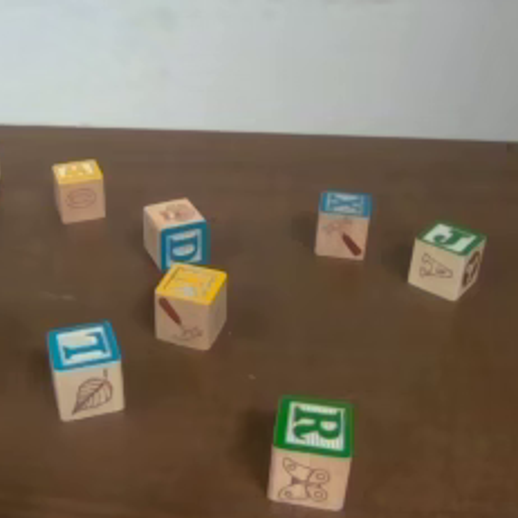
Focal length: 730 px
Suppose the image is a map with north at the bottom. Is the small cube at pixel x=445, y=265 north of the block at pixel x=310, y=465?
=> no
Suppose a fan blew on the small cube at pixel x=445, y=265 from the side that faces away from the centre of the picture. Which way would it get pushed, right or left?
=> left
Mirror this picture across its horizontal midline: is the small cube at pixel x=445, y=265 now right or left of centre?
=> right
